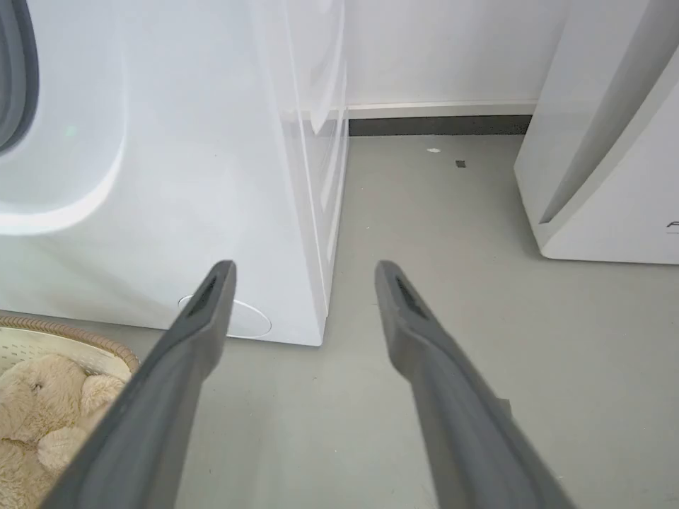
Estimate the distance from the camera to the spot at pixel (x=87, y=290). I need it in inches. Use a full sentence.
The z-distance from the camera to the spot at pixel (x=87, y=290) is 15.6 inches.

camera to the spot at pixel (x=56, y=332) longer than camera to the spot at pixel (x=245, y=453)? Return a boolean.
false

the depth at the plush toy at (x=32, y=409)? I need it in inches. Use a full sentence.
The plush toy at (x=32, y=409) lies at roughly 12.8 inches from the camera.

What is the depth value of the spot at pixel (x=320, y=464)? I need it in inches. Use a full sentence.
In camera coordinates, the spot at pixel (x=320, y=464) has a depth of 15.4 inches.

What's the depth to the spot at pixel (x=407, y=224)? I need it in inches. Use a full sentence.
The z-distance from the camera to the spot at pixel (x=407, y=224) is 24.5 inches.

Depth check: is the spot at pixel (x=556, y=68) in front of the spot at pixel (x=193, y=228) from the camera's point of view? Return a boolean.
false

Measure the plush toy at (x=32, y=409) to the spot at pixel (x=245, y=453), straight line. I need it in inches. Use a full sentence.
The distance from the plush toy at (x=32, y=409) to the spot at pixel (x=245, y=453) is 9.3 inches.

